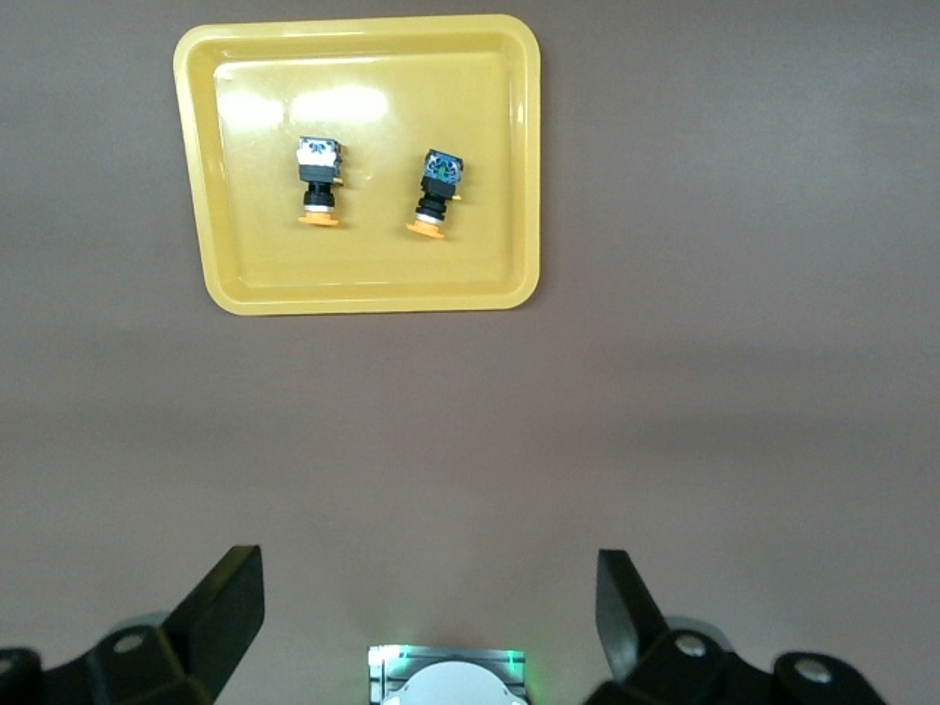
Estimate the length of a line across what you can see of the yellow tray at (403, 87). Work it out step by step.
True size ≈ 33.3 cm
Edges: (190, 171), (538, 160)
Size in the image = √((538 - 190)² + (171 - 160)²) = 348 px
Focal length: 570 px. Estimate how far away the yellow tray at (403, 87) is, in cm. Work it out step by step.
Distance = focal length × true size / size in the image = 570 × 33.3 / 348 = 54.5 cm
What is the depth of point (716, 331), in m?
0.595
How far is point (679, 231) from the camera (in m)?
0.570
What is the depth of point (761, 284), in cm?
58.2
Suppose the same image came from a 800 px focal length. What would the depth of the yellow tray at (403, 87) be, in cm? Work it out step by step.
Distance = focal length × true size / size in the image = 800 × 33.3 / 348 = 76.6 cm
